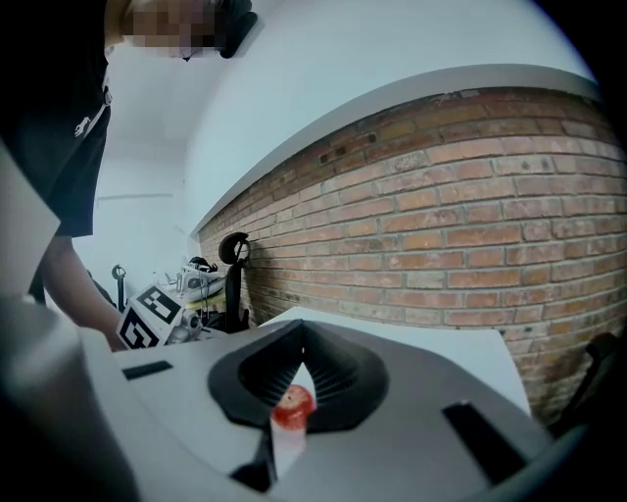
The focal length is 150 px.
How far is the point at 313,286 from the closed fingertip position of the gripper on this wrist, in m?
0.52

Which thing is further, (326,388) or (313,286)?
(313,286)

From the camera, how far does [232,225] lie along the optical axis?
3.344 feet

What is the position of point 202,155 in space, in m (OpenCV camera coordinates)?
(-1.031, -0.881, 1.043)

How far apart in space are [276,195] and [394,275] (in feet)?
1.98

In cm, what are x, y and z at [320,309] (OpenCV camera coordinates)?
(3.0, 25.1, 60.7)

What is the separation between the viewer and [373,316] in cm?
46.7

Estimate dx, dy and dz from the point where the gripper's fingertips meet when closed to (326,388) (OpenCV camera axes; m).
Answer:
(0.015, 0.032, -0.035)

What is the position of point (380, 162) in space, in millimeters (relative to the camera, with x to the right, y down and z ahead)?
(202, -267, 388)

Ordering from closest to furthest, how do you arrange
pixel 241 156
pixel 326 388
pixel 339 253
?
pixel 326 388
pixel 339 253
pixel 241 156

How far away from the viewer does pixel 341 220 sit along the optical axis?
0.50 metres

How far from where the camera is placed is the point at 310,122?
1.186ft

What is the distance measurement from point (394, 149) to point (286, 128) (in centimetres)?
35.4

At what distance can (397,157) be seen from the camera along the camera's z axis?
0.36 metres

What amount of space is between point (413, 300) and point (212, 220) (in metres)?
1.70

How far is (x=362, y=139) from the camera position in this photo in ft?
1.33

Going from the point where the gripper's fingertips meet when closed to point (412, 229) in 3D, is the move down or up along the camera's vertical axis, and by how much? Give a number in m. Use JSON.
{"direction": "up", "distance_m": 0.110}

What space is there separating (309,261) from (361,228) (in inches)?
10.13

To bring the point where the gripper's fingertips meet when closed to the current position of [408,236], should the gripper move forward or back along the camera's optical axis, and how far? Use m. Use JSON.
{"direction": "forward", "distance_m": 0.271}

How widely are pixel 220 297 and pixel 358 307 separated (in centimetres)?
97.3

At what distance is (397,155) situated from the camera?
355mm

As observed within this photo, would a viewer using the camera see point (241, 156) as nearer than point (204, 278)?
Yes

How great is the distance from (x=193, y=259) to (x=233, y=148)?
2.878 ft

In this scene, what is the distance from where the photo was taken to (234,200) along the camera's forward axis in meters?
0.96

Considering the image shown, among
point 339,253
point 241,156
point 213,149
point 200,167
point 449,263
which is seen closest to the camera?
point 449,263

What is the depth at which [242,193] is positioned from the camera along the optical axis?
878 mm
